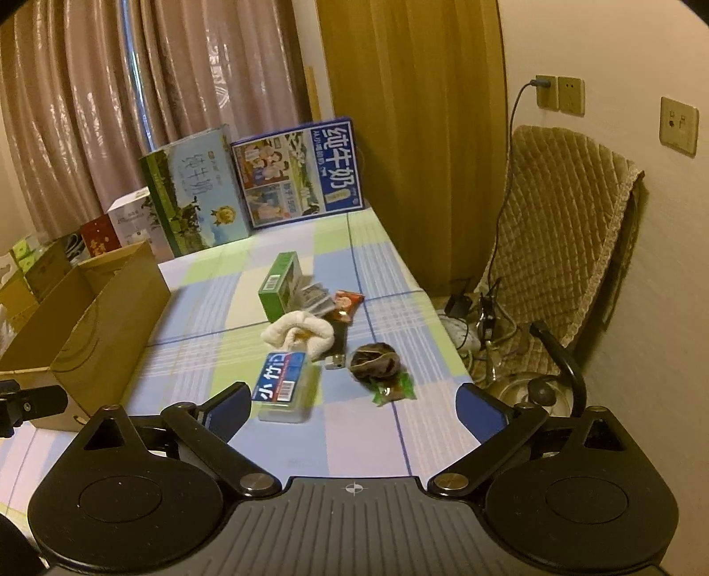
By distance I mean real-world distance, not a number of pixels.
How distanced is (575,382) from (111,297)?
0.664 meters

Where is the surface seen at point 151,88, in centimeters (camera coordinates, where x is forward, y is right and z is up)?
(111.3, -97.4, 104.8)

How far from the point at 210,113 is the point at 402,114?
1.075 m

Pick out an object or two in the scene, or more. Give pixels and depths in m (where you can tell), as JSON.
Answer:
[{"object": "clear plastic toothpick box", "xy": [284, 390]}, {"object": "white rolled cloth", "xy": [306, 337], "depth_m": 0.411}]

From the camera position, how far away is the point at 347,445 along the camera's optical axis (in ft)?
1.023

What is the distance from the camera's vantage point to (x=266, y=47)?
3.837 feet

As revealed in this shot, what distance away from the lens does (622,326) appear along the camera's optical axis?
22.45 inches

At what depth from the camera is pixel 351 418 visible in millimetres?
340

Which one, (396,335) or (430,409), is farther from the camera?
(396,335)

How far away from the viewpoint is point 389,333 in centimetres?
43.7

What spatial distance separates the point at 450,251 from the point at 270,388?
83.3cm

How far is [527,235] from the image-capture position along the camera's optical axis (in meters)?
0.770

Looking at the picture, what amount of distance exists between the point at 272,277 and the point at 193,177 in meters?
0.371

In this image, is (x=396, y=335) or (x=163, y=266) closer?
(x=396, y=335)

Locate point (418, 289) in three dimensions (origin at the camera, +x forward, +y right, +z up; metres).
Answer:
(0.506, 0.100, 0.027)

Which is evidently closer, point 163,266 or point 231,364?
point 231,364

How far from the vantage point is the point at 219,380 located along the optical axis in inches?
16.14

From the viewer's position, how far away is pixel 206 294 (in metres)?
0.584
